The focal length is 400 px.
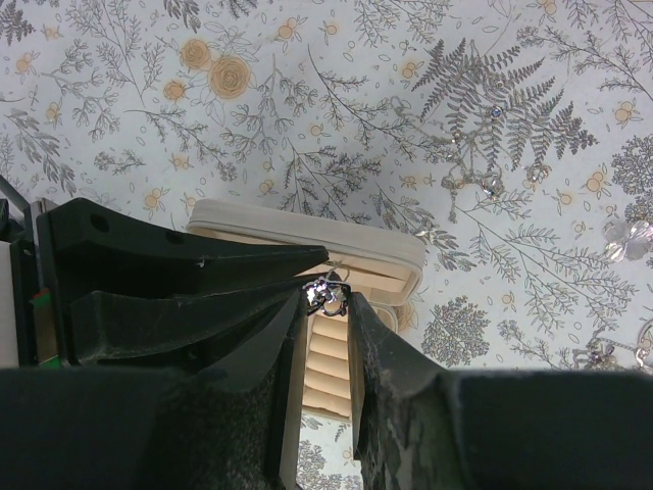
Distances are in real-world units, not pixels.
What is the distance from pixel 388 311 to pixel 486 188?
0.440ft

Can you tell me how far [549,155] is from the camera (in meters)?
0.332

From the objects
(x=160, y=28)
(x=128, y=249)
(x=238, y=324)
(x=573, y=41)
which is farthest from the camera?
(x=160, y=28)

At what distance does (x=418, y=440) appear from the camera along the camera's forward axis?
0.042m

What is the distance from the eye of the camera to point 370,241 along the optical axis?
0.795 ft

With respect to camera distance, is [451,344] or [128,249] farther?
[451,344]

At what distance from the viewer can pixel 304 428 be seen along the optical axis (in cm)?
37.5

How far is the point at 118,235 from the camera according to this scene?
0.486 feet

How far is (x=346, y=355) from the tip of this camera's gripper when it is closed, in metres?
0.206

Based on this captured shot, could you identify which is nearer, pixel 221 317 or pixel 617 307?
pixel 221 317

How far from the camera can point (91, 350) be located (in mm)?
120

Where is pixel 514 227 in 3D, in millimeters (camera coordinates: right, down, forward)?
(157, -19, 339)

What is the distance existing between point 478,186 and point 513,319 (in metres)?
0.118

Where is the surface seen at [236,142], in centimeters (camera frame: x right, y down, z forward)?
(-8.7, -9.9, 36.9)

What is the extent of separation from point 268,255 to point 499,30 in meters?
0.291

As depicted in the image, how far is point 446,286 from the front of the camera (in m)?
0.349

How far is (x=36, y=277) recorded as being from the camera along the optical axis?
137 mm

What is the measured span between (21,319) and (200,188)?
10.36 inches

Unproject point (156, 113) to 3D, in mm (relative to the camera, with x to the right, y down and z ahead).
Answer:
(-166, -130, 379)

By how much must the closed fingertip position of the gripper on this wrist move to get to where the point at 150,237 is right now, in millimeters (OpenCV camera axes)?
(-71, -23, 10)

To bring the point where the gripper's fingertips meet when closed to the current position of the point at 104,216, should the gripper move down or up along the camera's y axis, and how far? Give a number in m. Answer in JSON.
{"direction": "up", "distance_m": 0.031}

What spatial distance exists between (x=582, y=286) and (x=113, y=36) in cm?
48.6

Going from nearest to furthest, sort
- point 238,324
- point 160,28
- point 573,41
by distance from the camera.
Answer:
point 238,324 → point 573,41 → point 160,28

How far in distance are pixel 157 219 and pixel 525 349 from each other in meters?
0.357

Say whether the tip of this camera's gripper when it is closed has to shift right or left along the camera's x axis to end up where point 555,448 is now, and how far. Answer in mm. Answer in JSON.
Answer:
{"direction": "right", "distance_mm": 18}

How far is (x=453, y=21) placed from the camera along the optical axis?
33.7 centimetres
